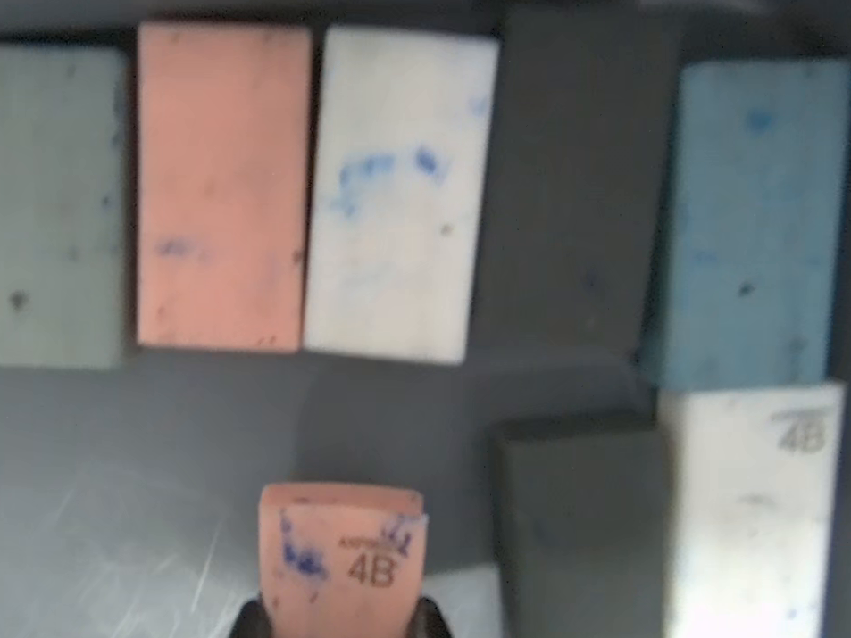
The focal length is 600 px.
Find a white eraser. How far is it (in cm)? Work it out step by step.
Pixel: (754, 440)
Opposite edges: (673, 528), (831, 524)
Apparent span = sqrt((831 - 673)^2 + (528 - 524)^2) = 158 px
Real span: about 2.4 cm
Depth = focal length * real span / apparent span = 600 * 2.4 / 158 = 9.1 cm
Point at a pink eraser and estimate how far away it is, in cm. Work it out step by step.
Pixel: (224, 78)
Opposite edges: (138, 183), (307, 189)
Apparent span = sqrt((307 - 138)^2 + (189 - 183)^2) = 169 px
Real span: about 2.5 cm
Depth = focal length * real span / apparent span = 600 * 2.5 / 169 = 8.9 cm
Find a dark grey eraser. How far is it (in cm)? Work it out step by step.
Pixel: (581, 469)
Opposite edges: (498, 561), (666, 561)
Apparent span = 666 - 498 = 168 px
Real span: about 2.6 cm
Depth = focal length * real span / apparent span = 600 * 2.6 / 168 = 9.3 cm
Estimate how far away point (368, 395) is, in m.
0.10
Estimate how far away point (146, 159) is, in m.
0.09
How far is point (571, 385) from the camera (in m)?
0.10
